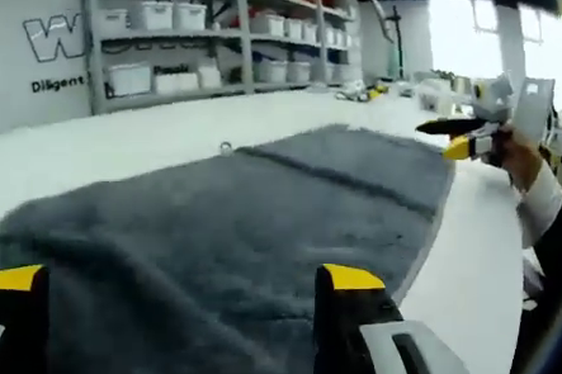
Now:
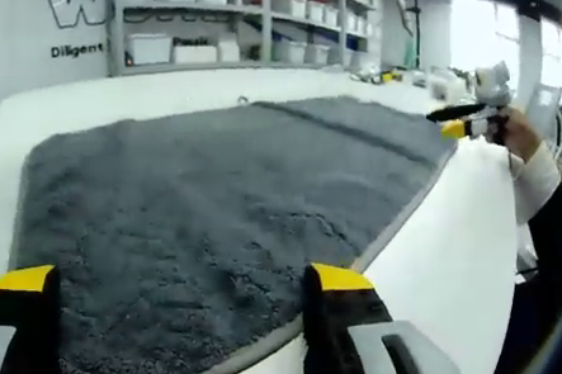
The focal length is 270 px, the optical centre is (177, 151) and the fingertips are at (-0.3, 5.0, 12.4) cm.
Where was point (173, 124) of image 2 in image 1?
[150, 185]
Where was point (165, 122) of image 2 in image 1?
[141, 182]
